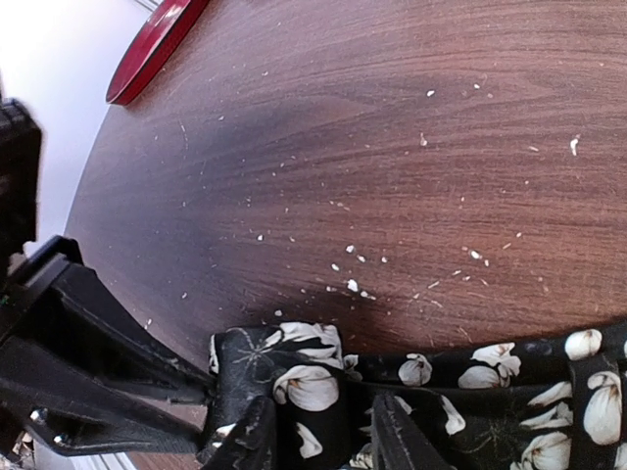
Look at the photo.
Could you estimate how far the spot at pixel column 336, row 144 is from the camera? (Unit: inches) Return JSON.
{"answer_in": 6.2}
What distance is the spot at pixel column 413, row 292 from the camera at? (Unit: inches) Return JSON.
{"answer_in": 4.6}
How much more distant from the viewpoint is the spot at pixel column 178, row 91 than the spot at pixel column 326, row 370? (Unit: inches) Return JSON.
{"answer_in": 8.5}
Under 1 inch from the camera, the spot at pixel column 412, row 432? Return JSON.
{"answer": false}
is the camera less than 2 inches away from the spot at pixel column 410, row 338
Return JSON.
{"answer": false}
depth of the spot at pixel column 482, row 128
(Unit: inches) Return JSON.
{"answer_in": 4.6}
How far from the spot at pixel column 336, row 144 is the spot at pixel column 410, row 338? (Unit: inches) Return JSON.
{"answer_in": 3.8}
Checking: how far is the spot at pixel column 178, row 91 from the spot at pixel column 326, row 370? (Unit: inches) Return JSON.
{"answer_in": 12.9}
